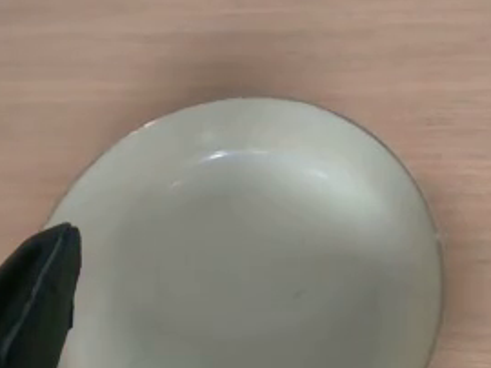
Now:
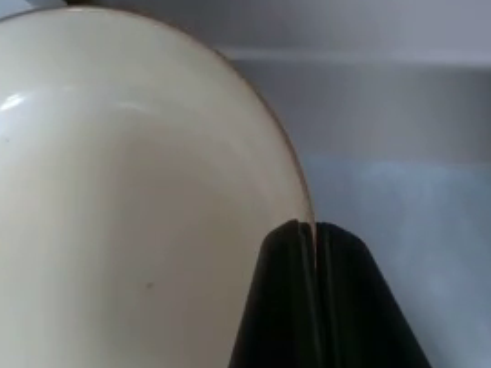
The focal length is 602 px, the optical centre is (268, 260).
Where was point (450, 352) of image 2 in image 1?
out of view
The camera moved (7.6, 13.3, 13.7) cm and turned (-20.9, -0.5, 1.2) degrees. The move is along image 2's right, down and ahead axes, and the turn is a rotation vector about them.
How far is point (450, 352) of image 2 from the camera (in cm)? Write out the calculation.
Same point in image 1: out of view, so can't triangulate
Depth by eye: about 76.9 cm
